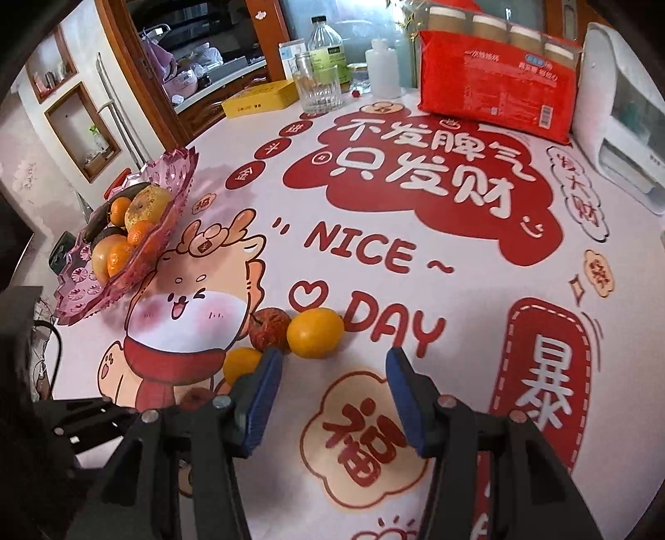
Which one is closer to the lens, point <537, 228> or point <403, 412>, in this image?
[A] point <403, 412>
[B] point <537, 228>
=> A
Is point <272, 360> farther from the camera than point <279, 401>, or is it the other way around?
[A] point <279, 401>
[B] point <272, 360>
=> A
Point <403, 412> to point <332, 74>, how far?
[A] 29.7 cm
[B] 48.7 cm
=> B
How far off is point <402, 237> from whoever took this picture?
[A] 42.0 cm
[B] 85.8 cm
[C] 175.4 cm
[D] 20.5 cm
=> D
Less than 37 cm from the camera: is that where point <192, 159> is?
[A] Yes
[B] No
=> A
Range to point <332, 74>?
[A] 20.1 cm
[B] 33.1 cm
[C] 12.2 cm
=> B
